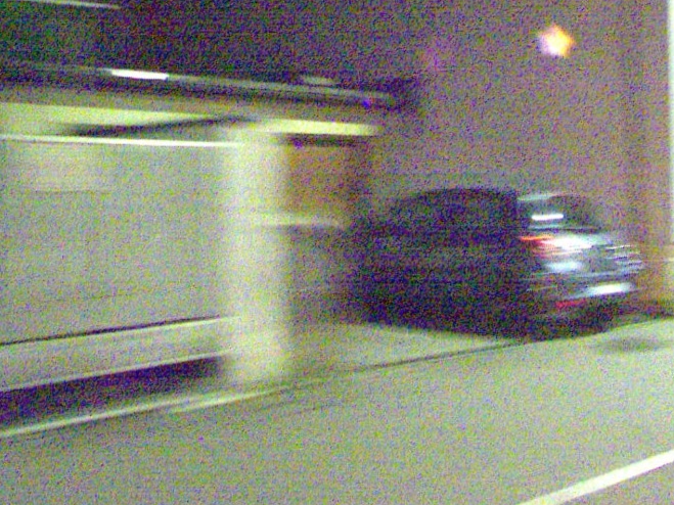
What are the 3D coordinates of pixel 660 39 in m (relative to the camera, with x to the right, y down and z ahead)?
(3.72, -2.40, 12.20)

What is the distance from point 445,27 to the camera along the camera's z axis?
14.2 m

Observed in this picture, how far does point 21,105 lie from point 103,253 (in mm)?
4571

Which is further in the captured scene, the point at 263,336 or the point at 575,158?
the point at 575,158

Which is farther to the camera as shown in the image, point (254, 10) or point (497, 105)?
point (254, 10)

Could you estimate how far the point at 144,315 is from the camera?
6.72 meters

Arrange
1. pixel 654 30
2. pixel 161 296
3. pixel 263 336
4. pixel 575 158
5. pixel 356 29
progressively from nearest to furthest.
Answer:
pixel 161 296, pixel 263 336, pixel 654 30, pixel 575 158, pixel 356 29

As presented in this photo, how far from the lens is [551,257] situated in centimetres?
1036

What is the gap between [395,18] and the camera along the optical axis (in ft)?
48.7

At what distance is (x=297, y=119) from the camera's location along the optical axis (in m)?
13.5

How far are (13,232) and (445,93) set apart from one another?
9.27 meters

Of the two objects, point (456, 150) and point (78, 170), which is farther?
point (456, 150)

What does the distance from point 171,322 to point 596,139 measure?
24.8 ft

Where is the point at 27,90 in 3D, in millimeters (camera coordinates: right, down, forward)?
(-3297, -1652, 10424)

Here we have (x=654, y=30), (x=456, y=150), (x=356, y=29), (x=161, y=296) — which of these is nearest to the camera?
(x=161, y=296)

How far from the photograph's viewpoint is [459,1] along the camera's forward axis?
1403 centimetres

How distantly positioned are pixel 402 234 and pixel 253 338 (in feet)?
14.8

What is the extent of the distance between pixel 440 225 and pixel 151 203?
17.2 ft

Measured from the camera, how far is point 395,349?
30.8 ft

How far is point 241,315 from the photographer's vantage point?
741 cm

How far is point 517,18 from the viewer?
13.5 m

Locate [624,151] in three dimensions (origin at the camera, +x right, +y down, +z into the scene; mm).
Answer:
(3402, -1177, 12604)

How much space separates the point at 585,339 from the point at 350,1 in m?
7.24
